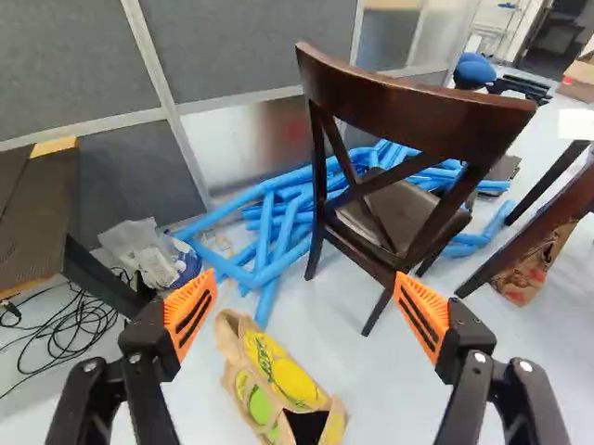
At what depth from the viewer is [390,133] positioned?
0.321 m

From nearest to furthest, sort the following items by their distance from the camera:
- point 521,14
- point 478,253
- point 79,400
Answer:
point 79,400, point 478,253, point 521,14

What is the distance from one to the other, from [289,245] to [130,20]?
940 mm

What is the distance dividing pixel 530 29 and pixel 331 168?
627.3 cm

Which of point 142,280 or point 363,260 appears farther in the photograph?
point 142,280

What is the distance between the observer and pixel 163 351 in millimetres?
113

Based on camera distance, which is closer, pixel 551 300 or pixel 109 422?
pixel 109 422

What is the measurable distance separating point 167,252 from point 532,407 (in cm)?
110.0

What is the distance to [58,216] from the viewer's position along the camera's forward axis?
1.512 feet

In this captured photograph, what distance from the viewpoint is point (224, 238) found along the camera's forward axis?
1.254 metres

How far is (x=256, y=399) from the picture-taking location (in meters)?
0.691

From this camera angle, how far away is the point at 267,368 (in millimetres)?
681

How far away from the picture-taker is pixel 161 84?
2.481 ft

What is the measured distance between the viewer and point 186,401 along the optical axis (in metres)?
0.768

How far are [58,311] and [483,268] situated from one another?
6.090 ft

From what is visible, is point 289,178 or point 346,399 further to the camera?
point 289,178

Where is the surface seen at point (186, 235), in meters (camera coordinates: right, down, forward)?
(-0.588, 0.022, 1.093)

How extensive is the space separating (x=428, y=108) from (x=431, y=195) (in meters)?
0.653

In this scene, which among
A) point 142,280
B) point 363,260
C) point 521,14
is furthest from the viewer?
point 521,14

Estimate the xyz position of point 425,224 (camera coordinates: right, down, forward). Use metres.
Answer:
(0.256, -0.014, 0.472)

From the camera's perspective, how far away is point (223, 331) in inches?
25.44

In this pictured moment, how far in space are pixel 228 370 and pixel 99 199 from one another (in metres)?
0.852

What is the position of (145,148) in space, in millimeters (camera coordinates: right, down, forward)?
(-629, -325, 863)
